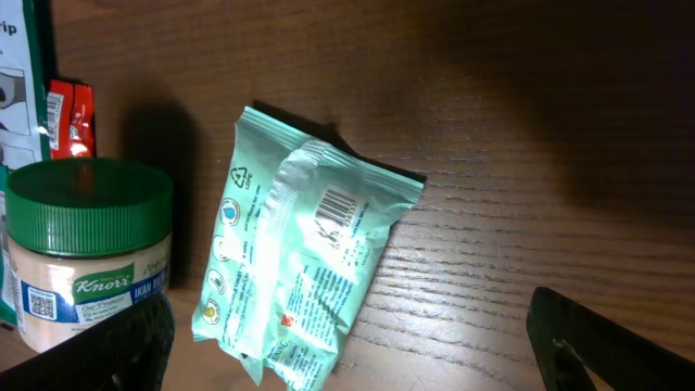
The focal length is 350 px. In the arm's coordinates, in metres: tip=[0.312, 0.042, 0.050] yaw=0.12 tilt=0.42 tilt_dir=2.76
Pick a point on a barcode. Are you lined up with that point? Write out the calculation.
Barcode: at (337, 210)
Spot straight below the gripper: (398, 245)
Gap right in the image ≈ -0.021 m
Gap up in the image ≈ 0.018 m
Image right, in the arm's axes = (cos(yaw), sin(yaw)) = (cos(0.12), sin(0.12)) = (0.993, 0.120)
Image up, in the arm's axes = (-sin(yaw), cos(yaw)) = (-0.120, 0.993)
Move = gap right * image right + gap up * image up = -0.021 * (0.993, 0.120) + 0.018 * (-0.120, 0.993) = (-0.023, 0.015) m
New position = tip + move = (0.312, 0.042) + (-0.023, 0.015) = (0.289, 0.057) m
Length of the move = sqrt((-0.023)^2 + 0.015^2) = 0.027 m
Lined up (within 0.02 m)? 0.027 >= 0.02, so no
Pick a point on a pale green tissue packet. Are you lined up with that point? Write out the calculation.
Pale green tissue packet: at (312, 205)
Spot straight below the gripper: (398, 245)
Gap right in the image ≈ -0.031 m
Gap up in the image ≈ 0.019 m
Image right, in the arm's axes = (cos(yaw), sin(yaw)) = (cos(0.12), sin(0.12)) = (0.993, 0.120)
Image up, in the arm's axes = (-sin(yaw), cos(yaw)) = (-0.120, 0.993)
Move = gap right * image right + gap up * image up = -0.031 * (0.993, 0.120) + 0.019 * (-0.120, 0.993) = (-0.033, 0.015) m
New position = tip + move = (0.312, 0.042) + (-0.033, 0.015) = (0.279, 0.057) m
Length of the move = sqrt((-0.033)^2 + 0.015^2) = 0.036 m
Lined up (within 0.02 m)? 0.036 >= 0.02, so no
